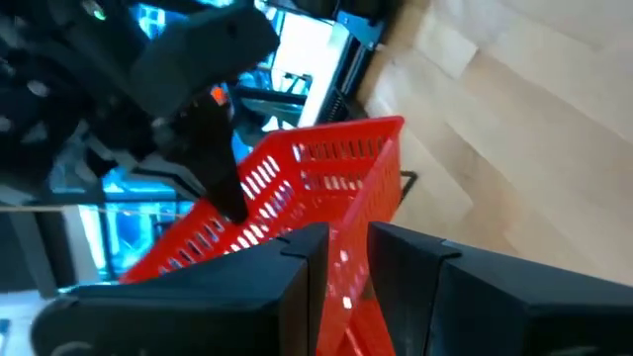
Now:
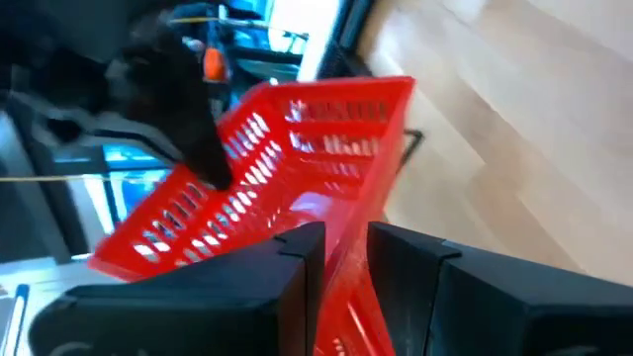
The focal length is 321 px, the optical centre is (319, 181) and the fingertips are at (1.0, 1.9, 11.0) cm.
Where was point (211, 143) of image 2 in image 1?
[231, 182]
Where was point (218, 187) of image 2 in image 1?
[234, 220]
